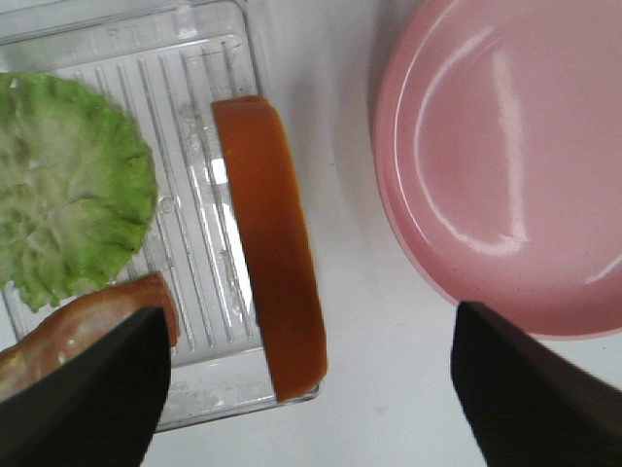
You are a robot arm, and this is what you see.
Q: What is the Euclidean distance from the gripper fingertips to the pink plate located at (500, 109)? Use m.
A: The fingertips are 0.191 meters from the pink plate located at (500, 109).
